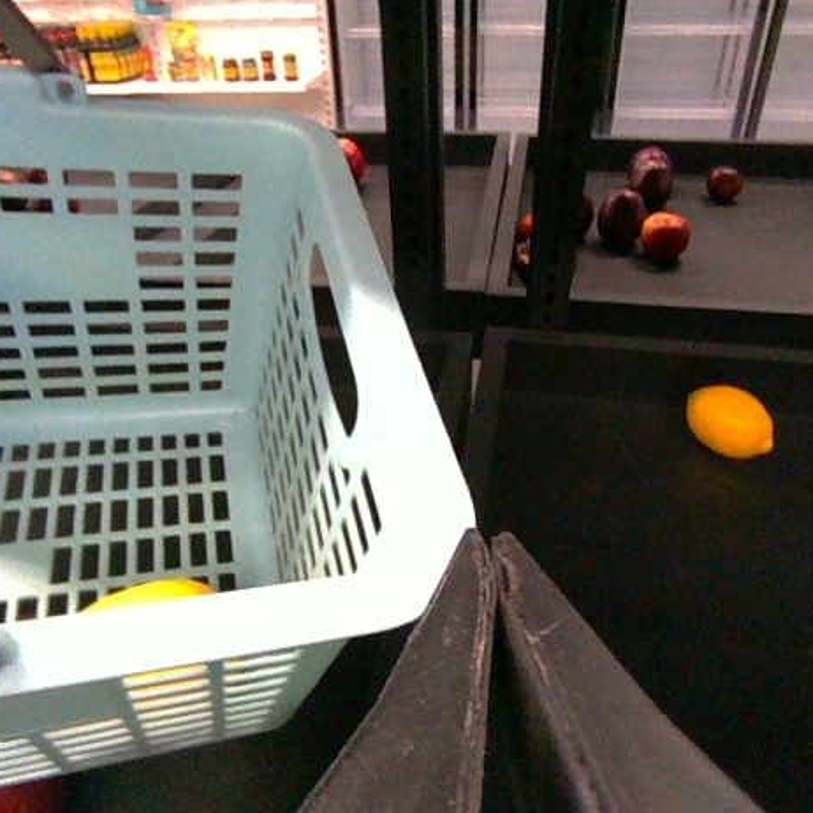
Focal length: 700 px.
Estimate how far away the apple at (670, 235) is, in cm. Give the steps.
Physical span ≈ 7.2 cm
Edges: (641, 235), (688, 235)
Span in pixels = 688 − 641 = 47 px
Depth = focal length × physical span ÷ span in pixels = 700 × 7.2 ÷ 47 = 107.2 cm
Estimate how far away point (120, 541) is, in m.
0.387
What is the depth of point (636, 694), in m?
0.068
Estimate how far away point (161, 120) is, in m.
0.345
